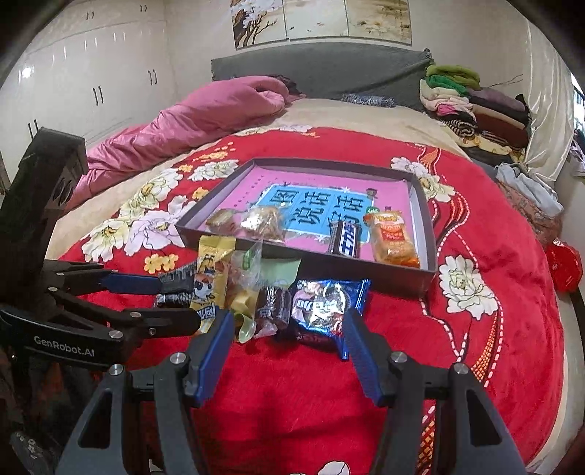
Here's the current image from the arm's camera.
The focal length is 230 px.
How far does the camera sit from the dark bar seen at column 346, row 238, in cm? Depth: 22.4cm.
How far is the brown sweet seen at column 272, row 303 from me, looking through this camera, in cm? The depth is 16.9cm.
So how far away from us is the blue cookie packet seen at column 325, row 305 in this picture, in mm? Its depth is about 181mm.
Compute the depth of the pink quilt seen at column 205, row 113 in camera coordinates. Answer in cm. Estimated at 65.4cm.
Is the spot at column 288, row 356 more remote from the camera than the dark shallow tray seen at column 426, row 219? no
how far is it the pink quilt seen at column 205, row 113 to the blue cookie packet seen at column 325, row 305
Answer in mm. Approximately 806mm.
